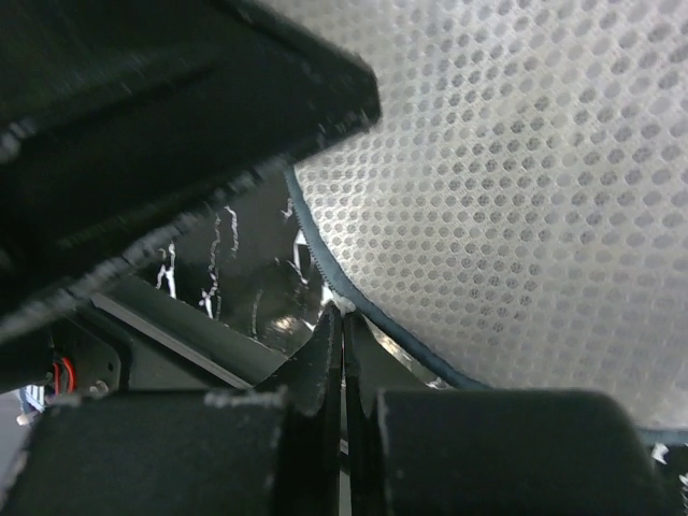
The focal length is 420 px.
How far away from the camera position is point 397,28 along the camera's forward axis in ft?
0.33

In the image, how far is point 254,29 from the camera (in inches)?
2.80

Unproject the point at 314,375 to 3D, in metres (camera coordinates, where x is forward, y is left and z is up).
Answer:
(0.086, 0.007, -0.023)

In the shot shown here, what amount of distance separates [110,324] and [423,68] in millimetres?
297

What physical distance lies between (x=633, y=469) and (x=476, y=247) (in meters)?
0.08

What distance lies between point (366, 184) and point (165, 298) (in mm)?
208

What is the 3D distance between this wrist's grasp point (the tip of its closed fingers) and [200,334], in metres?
0.16

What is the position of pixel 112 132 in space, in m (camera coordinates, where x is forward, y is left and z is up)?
(0.068, 0.038, 0.021)

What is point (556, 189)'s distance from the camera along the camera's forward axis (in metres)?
0.09

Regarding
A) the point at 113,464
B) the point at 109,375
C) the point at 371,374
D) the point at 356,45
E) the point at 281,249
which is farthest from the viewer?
the point at 109,375

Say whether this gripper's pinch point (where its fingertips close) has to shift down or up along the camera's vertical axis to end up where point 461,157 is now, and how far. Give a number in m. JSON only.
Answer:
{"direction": "up", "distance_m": 0.045}

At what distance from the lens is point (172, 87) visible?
69 mm

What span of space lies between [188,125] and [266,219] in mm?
155

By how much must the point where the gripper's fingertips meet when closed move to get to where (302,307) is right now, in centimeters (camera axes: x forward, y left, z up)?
(7.3, 2.2, -0.4)

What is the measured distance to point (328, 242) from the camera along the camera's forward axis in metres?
0.13

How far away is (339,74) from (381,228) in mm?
50

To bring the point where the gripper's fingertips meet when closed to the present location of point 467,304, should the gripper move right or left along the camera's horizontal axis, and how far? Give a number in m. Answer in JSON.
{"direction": "right", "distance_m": 0.034}

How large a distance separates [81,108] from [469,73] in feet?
0.25

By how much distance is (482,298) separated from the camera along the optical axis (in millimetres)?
111

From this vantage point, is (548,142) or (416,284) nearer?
(548,142)

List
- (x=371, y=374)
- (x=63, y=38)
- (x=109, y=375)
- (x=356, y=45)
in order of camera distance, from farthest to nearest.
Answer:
(x=109, y=375) > (x=356, y=45) > (x=371, y=374) > (x=63, y=38)

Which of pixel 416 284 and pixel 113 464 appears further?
pixel 416 284

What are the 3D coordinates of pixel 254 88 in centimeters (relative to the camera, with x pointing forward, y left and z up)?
(7.5, 1.7, 3.1)

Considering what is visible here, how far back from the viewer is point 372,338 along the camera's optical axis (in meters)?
0.11

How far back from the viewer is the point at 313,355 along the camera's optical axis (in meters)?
0.10

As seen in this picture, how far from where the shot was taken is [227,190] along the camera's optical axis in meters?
0.08

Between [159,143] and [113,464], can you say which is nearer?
[113,464]
